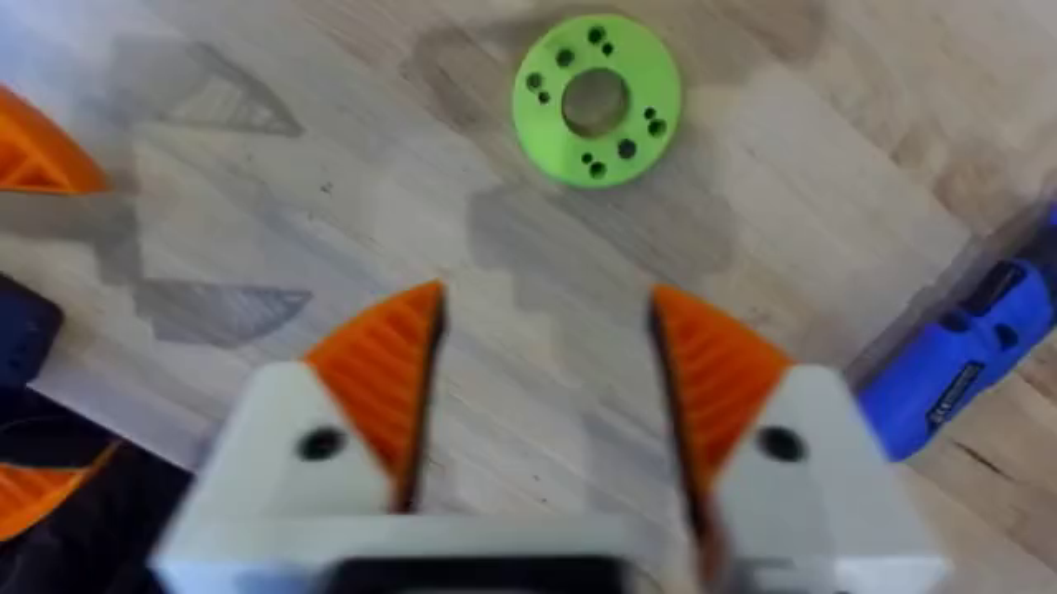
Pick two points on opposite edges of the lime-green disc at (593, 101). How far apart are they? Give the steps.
Actual size ≈ 8.8 cm
Edge pixels: (512, 101), (681, 101)
Size in pixels = 681 − 512 = 169 px
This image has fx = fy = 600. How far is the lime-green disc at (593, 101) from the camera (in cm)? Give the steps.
Distance = focal length × actual size / size in pixels = 600 × 8.8 / 169 = 31.2 cm
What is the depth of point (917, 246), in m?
0.36
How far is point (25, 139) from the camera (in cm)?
18.6
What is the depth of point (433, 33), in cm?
32.3
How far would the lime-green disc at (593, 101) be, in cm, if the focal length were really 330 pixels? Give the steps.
Distance = focal length × actual size / size in pixels = 330 × 8.8 / 169 = 17.2 cm
